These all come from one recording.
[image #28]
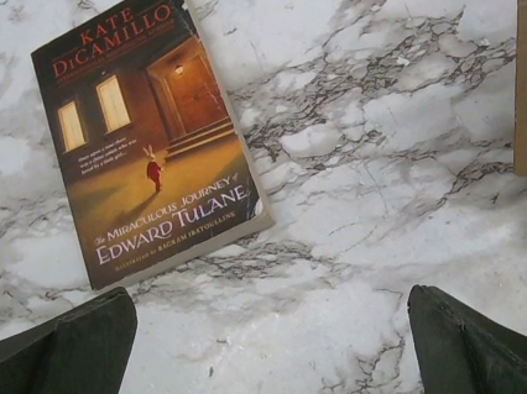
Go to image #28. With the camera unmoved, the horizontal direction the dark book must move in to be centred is right.
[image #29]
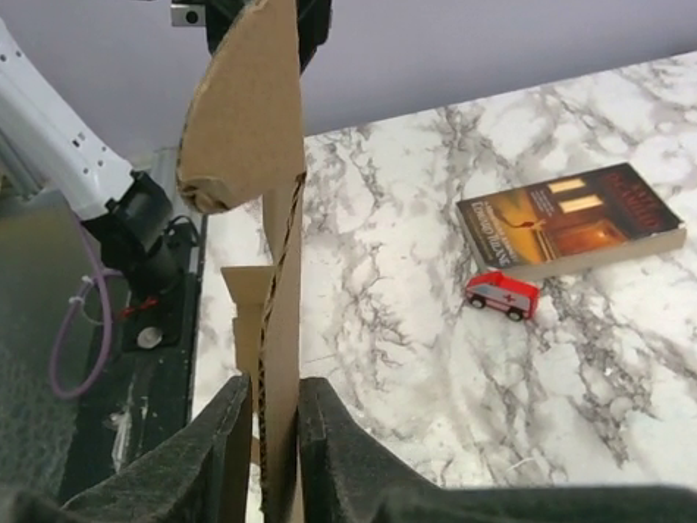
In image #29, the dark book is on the right.
